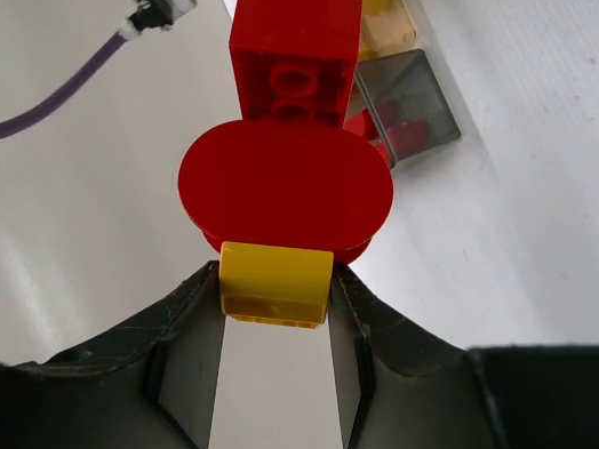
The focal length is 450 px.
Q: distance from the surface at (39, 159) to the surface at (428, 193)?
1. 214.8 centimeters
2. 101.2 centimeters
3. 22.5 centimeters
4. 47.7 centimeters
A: 4
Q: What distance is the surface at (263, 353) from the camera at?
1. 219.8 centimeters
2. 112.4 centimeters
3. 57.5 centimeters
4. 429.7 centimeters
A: 3
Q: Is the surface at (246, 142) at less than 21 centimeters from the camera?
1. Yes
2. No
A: 1
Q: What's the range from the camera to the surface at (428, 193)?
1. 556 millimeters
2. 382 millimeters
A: 2
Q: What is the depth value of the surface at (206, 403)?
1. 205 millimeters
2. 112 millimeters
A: 2
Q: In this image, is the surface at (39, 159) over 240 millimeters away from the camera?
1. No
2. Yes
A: 2
